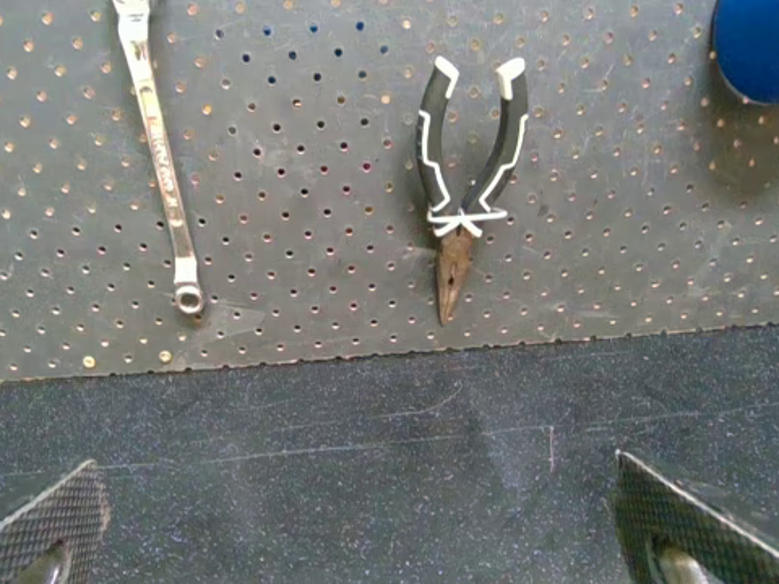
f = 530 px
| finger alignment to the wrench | Left by 12.3 cm / up by 7.3 cm |
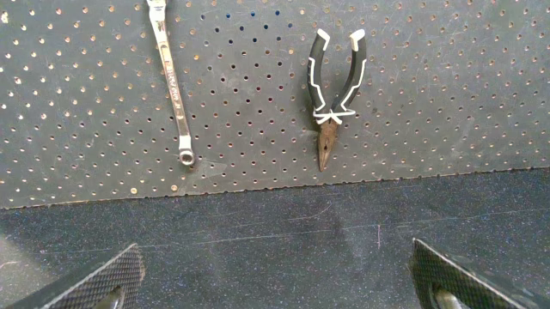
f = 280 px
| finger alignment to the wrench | Left by 12.4 cm / up by 6.2 cm |
